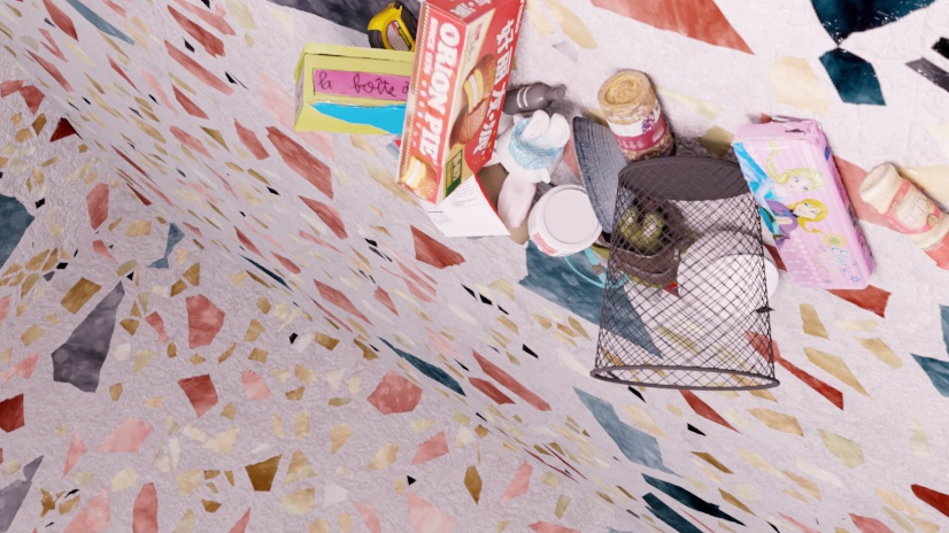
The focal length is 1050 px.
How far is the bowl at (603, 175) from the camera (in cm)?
117.8
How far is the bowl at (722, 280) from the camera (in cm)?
120.3
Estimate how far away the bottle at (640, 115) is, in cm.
109.4
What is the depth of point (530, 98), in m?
1.20
